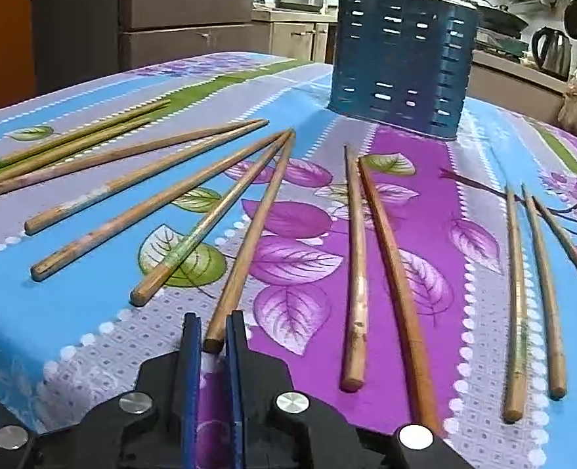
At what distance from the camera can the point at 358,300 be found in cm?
15.4

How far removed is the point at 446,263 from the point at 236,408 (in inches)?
5.67

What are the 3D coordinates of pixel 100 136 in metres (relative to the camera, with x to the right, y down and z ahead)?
(-0.141, -0.075, 0.277)

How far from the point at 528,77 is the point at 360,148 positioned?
1.433 m

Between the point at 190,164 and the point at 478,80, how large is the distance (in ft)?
4.878

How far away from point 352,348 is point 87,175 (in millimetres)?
187

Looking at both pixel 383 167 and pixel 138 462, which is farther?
pixel 383 167

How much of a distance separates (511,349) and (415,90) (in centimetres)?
30.0

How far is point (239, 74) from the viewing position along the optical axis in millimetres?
543

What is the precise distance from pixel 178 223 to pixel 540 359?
179 mm

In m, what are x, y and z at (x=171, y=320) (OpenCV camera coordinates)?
(-0.041, 0.031, 0.137)

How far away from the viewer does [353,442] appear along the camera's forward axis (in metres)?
0.071

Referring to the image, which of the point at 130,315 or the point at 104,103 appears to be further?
the point at 104,103

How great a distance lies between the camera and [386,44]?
36.3 centimetres

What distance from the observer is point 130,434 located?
7.0cm

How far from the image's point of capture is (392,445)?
0.074 meters

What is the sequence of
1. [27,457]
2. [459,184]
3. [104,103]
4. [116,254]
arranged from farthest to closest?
[104,103]
[459,184]
[116,254]
[27,457]

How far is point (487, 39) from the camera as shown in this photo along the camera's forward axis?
5.642ft

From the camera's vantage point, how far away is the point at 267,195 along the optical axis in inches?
8.90

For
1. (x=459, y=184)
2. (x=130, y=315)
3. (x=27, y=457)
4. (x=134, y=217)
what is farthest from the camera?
(x=459, y=184)

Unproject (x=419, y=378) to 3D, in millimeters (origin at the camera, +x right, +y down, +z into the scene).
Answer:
(45, 47, 124)

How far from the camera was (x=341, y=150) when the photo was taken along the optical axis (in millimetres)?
314

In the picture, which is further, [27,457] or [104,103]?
[104,103]
